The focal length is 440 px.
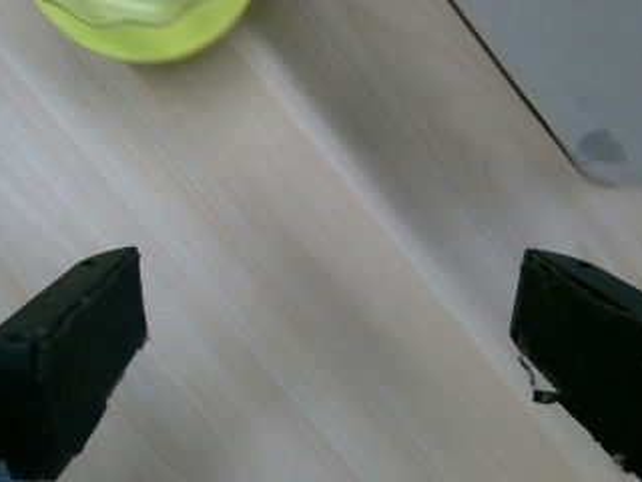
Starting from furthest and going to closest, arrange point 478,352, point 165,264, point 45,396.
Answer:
point 478,352, point 165,264, point 45,396

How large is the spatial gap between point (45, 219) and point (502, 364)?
0.706 ft

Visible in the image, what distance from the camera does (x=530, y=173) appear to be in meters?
0.210

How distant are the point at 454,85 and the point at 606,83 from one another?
2.34 inches

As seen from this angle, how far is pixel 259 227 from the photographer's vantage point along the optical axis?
192 mm

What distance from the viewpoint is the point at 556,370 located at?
85 millimetres

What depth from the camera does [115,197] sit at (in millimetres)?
183

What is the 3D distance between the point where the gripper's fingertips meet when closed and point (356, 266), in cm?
8.7

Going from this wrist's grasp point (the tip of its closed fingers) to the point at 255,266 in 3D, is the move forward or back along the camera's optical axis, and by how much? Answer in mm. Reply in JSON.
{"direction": "forward", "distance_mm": 79}

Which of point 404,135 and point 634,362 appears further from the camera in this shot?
point 404,135

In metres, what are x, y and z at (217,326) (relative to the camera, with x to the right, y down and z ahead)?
(-0.046, 0.038, 0.190)

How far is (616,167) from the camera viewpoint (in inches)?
7.62

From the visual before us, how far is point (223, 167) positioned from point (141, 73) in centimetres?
5.4

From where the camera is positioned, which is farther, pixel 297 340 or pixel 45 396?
pixel 297 340

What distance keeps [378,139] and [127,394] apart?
158 mm

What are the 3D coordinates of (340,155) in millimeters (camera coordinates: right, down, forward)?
(8, -38, 197)

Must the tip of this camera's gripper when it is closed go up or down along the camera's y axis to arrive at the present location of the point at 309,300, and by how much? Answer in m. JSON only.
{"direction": "down", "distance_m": 0.020}

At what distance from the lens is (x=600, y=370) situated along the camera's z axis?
7.4cm

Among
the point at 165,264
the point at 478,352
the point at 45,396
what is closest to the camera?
the point at 45,396

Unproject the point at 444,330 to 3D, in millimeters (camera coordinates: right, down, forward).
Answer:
(56, 41, 204)

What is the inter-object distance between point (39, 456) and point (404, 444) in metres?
0.173

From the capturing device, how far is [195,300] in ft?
0.618

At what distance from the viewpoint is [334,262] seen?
197 mm

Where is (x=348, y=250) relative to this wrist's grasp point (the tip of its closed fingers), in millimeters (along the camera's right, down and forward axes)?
(11, -2, 85)

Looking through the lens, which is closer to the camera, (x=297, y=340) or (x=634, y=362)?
(x=634, y=362)

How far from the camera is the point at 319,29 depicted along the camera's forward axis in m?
0.195

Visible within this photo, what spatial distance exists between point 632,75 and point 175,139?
0.173 metres
